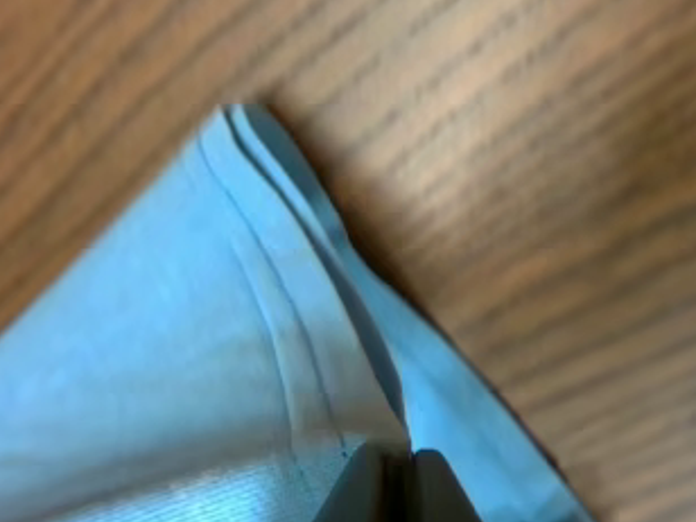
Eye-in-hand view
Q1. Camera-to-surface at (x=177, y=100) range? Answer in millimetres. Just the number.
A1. 184

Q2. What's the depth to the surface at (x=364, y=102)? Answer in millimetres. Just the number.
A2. 171

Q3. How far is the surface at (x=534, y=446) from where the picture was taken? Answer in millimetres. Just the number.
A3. 181

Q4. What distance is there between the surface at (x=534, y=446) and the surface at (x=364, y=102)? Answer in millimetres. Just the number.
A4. 94

